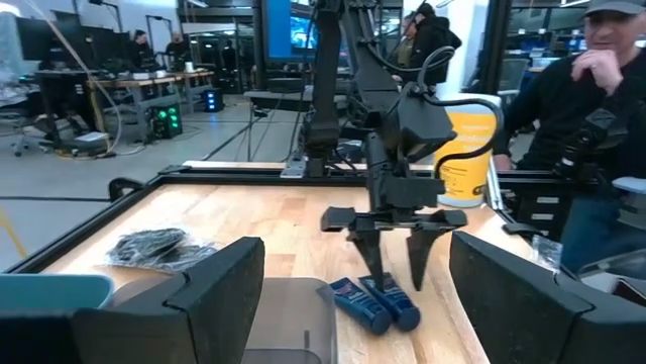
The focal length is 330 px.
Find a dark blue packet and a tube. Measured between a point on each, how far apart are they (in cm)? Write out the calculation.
Dark blue packet: at (394, 298), depth ≈ 36.8 cm
Tube: at (355, 302), depth ≈ 36.2 cm
Difference in the image plane ≈ 4.4 cm
Depth difference = 36.8 − 36.2 = 0.6 cm
Distance = √(difference in the image plane² + depth difference²) = √(4.4² + 0.6²) = 4.4 cm
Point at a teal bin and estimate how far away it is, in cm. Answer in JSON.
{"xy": [38, 292], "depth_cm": 31.3}
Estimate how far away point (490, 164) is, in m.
0.651
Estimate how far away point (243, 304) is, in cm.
8.6
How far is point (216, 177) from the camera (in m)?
0.761
